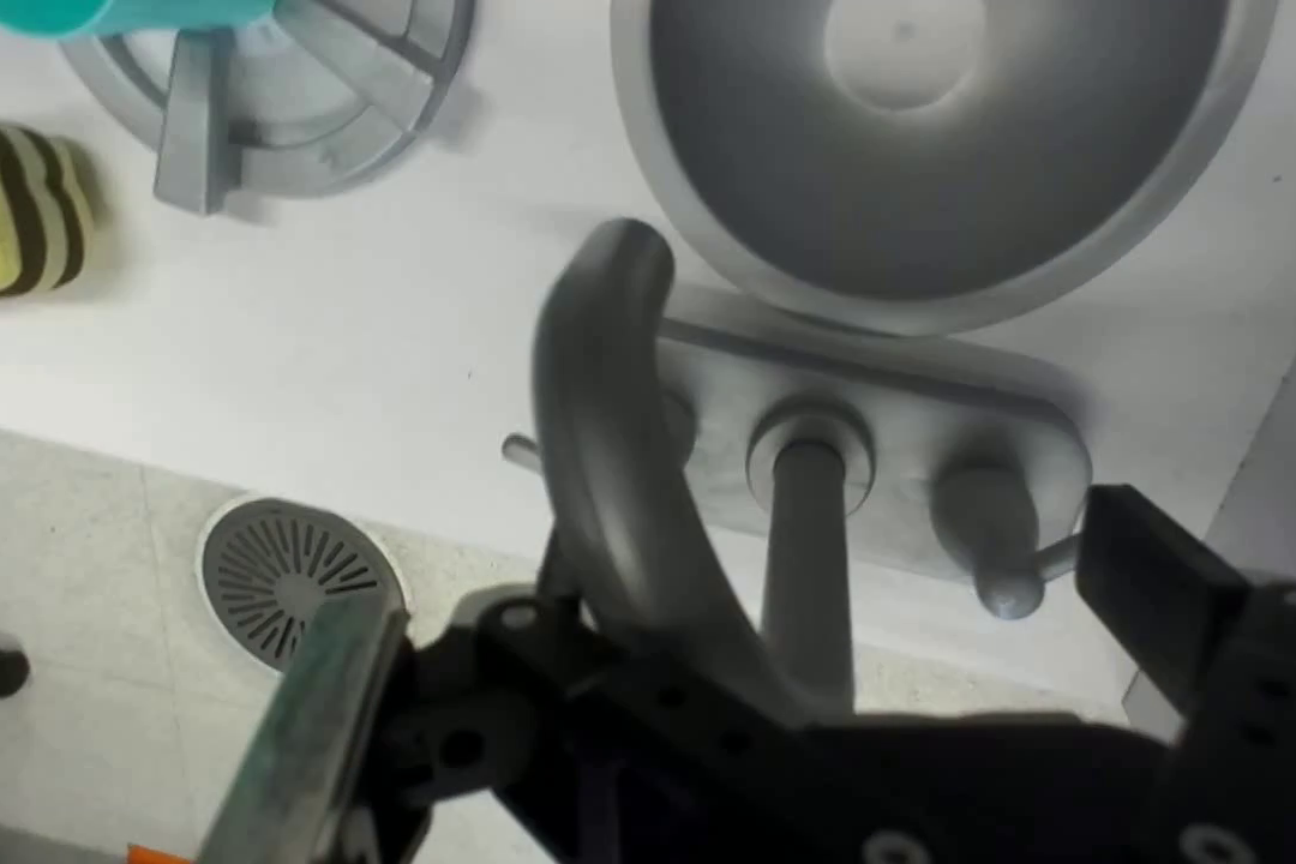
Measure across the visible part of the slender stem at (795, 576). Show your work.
Real span: about 1.9 cm
Edges: (766, 578), (847, 575)
Apparent span = sqrt((847 - 766)^2 + (578 - 575)^2) = 81 px
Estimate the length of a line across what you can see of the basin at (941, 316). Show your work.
Real span: about 15.6 cm
Edges: (640, 169), (1205, 169)
Apparent span = 1205 - 640 = 565 px
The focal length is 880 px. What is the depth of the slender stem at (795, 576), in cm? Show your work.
Depth = focal length * real span / apparent span = 880 * 1.9 / 81 = 20.6 cm
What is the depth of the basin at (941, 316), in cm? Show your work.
Depth = focal length * real span / apparent span = 880 * 15.6 / 565 = 24.3 cm
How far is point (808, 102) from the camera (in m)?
0.261
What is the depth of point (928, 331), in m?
0.271
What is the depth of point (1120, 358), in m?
0.267
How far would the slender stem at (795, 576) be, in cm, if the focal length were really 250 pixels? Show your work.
Depth = focal length * real span / apparent span = 250 * 1.9 / 81 = 5.9 cm
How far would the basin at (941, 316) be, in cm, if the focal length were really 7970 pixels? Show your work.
Depth = focal length * real span / apparent span = 7970 * 15.6 / 565 = 220.1 cm
